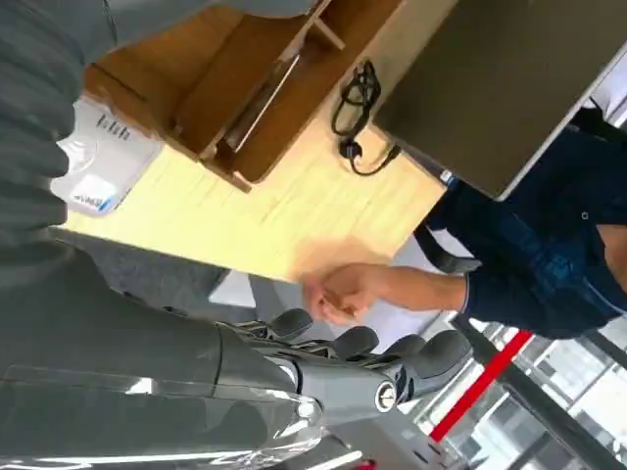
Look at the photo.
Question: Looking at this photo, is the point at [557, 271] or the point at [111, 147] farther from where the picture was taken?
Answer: The point at [557, 271] is further away.

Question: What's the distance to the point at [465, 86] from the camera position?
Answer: 0.336 m or so.

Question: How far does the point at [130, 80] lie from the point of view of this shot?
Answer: 0.260 m or so.

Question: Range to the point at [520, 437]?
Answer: Roughly 3.006 m from the viewpoint.

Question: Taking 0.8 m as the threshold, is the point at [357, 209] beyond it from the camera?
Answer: no

